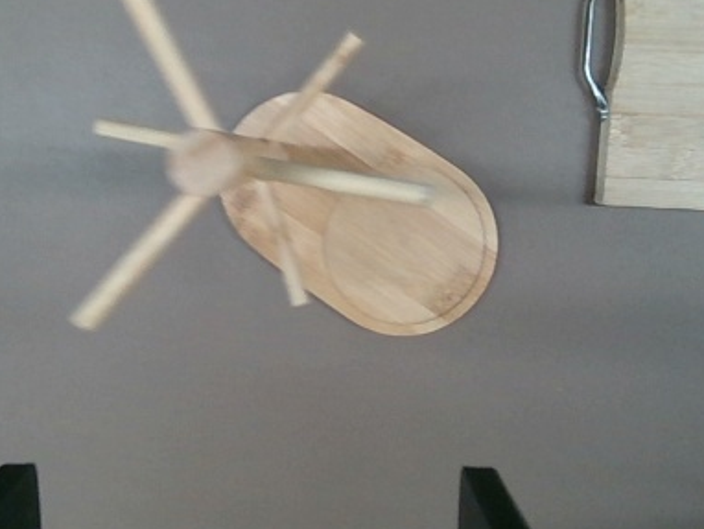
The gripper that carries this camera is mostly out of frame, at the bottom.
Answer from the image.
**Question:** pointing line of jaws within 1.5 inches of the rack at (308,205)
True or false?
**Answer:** False.

